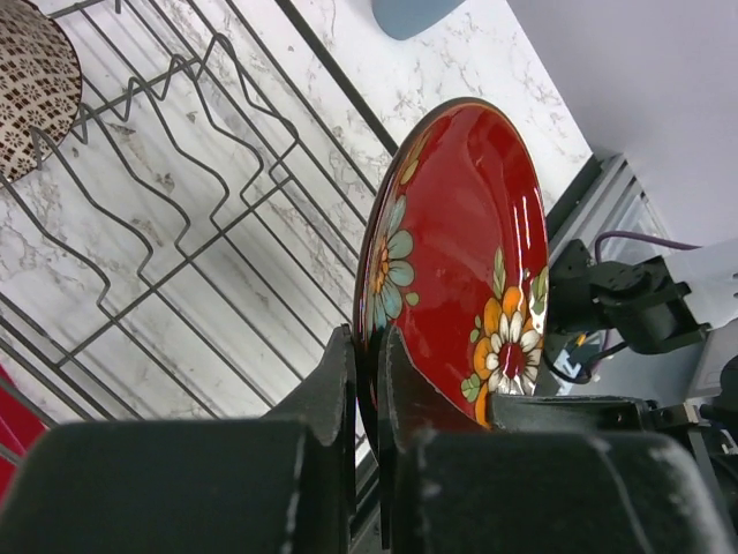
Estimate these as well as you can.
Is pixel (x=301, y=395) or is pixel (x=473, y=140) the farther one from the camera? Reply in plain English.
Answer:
Looks like pixel (x=473, y=140).
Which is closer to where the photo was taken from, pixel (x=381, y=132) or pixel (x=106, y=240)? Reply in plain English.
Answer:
Looks like pixel (x=106, y=240).
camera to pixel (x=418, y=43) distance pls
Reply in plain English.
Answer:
The camera is 48.9cm from pixel (x=418, y=43).
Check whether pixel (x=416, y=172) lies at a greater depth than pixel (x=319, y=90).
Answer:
nope
